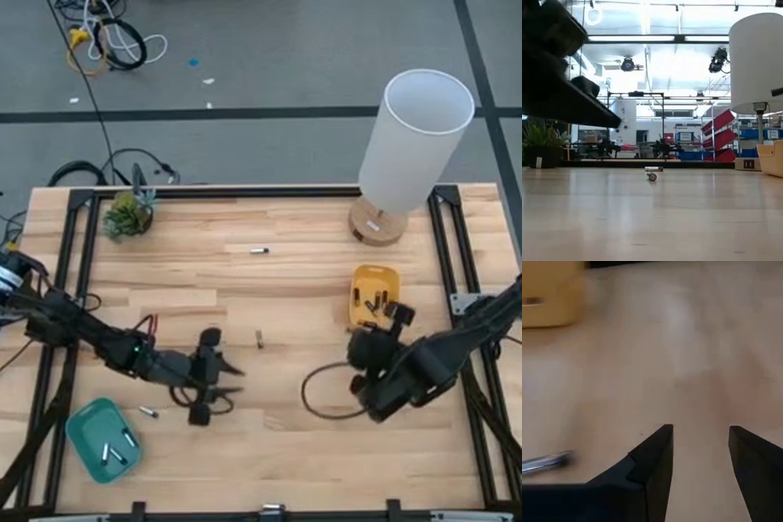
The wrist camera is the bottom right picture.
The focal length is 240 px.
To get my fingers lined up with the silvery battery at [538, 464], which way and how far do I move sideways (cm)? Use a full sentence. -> The left/right displacement of the silvery battery at [538, 464] relative to the tool tip is 11.6 cm to the left.
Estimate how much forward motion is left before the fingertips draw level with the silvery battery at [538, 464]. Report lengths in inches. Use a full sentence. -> In the gripper's forward direction, the gap from the tips to the silvery battery at [538, 464] measures 1.9 in.
